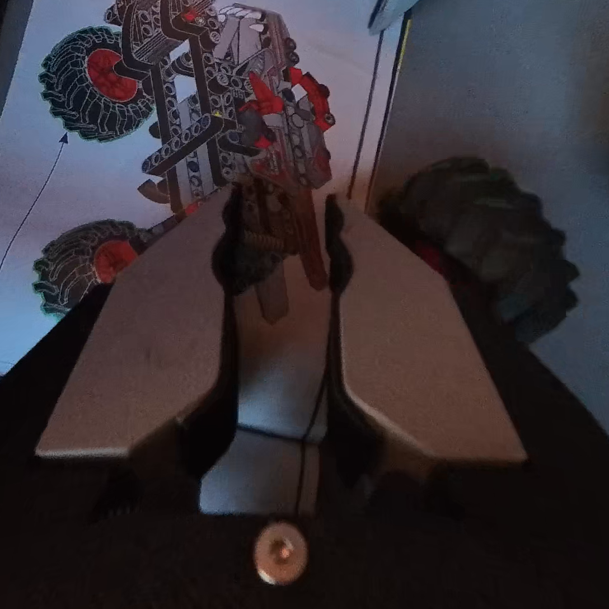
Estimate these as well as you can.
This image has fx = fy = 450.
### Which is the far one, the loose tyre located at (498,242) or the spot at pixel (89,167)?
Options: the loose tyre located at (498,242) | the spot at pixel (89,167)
the spot at pixel (89,167)

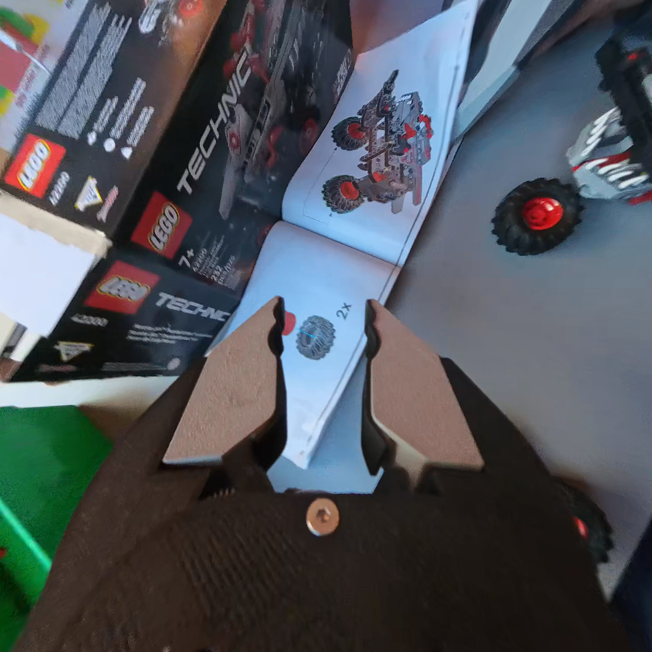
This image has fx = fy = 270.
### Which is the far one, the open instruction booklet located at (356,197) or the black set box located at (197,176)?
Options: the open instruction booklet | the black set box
the open instruction booklet

